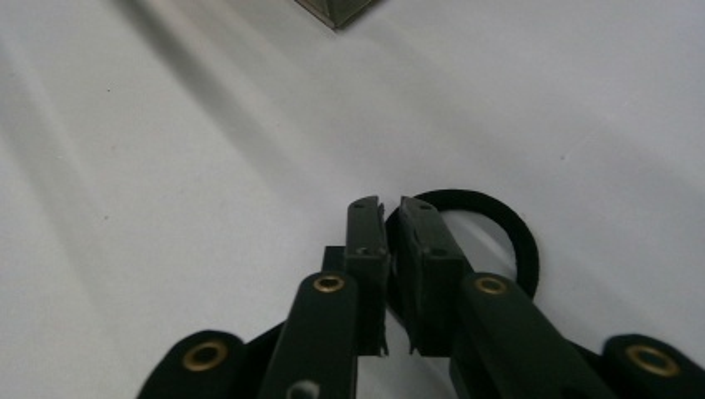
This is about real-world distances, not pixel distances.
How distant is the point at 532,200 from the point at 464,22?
76mm

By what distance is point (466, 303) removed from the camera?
6.3 centimetres

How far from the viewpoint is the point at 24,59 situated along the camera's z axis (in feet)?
0.537

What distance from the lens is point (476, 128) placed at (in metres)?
0.122

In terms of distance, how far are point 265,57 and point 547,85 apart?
0.351 ft

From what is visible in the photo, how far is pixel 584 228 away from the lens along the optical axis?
4.16 inches

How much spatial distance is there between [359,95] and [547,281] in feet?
0.285

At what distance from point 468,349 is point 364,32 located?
12.4 centimetres

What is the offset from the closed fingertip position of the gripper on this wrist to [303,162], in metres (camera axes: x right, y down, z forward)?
(-0.026, -0.020, 0.014)

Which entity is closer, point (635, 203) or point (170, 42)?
point (635, 203)

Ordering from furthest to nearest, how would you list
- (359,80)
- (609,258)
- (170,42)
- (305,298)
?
(170,42)
(359,80)
(609,258)
(305,298)

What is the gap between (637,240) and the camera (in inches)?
4.04

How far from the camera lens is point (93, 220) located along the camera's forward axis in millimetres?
128

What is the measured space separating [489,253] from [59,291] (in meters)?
0.140

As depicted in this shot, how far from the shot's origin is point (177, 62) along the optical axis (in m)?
0.151

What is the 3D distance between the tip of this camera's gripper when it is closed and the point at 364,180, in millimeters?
16

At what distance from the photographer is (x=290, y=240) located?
0.116 metres

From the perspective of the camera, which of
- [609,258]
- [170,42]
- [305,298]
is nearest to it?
[305,298]

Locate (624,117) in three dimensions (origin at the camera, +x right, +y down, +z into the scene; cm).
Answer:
(8.9, -2.7, 11.7)

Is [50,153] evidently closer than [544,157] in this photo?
No

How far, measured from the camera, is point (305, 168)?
12.5cm

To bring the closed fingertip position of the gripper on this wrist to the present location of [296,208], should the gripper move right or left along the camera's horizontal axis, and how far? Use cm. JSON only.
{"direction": "left", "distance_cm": 2.7}

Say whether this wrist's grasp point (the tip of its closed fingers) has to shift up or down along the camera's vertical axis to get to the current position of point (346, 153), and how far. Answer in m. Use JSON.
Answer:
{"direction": "up", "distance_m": 0.022}

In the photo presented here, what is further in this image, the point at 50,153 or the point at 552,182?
the point at 50,153

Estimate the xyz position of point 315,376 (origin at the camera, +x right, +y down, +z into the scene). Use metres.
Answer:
(-0.005, 0.023, 0.047)

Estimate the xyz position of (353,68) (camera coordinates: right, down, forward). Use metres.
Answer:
(0.000, -0.050, 0.138)

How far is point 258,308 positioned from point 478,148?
0.087 meters
